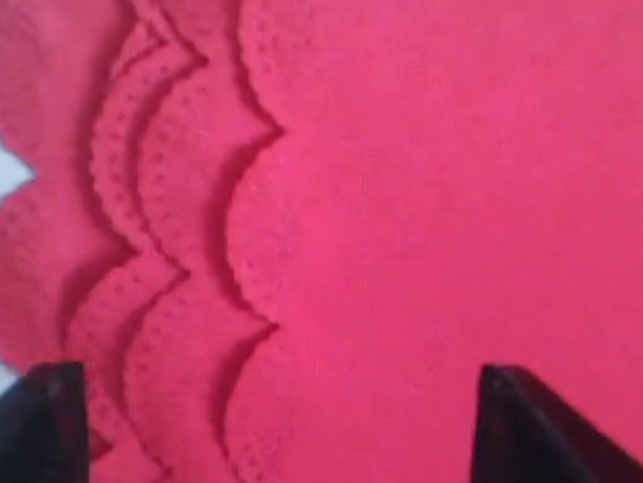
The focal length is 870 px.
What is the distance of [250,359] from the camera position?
0.159 m

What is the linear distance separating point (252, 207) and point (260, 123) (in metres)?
0.015

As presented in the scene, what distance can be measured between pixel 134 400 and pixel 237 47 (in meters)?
0.064

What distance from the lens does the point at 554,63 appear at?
16.0 centimetres

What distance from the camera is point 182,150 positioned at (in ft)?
0.481

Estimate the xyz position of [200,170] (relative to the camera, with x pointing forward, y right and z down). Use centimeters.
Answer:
(14.8, -2.1, -1.2)

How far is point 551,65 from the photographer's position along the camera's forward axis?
0.159m

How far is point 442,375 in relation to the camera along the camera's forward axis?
175mm

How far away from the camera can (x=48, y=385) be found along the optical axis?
0.105 metres

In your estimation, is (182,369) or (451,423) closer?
(182,369)

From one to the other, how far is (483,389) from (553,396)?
0.010m

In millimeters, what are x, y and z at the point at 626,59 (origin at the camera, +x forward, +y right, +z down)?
(163, 56, -34)

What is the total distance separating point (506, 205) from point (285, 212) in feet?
0.140

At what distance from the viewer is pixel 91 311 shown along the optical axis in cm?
15.0

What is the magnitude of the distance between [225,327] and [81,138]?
0.042m

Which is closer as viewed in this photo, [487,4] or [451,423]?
[487,4]

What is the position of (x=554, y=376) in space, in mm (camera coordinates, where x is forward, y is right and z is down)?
(182, 47, 27)

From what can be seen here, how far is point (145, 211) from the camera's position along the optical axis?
0.148m

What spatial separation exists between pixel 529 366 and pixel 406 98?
0.062 meters

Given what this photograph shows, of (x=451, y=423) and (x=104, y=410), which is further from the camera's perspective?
(x=451, y=423)

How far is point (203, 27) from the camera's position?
141 millimetres
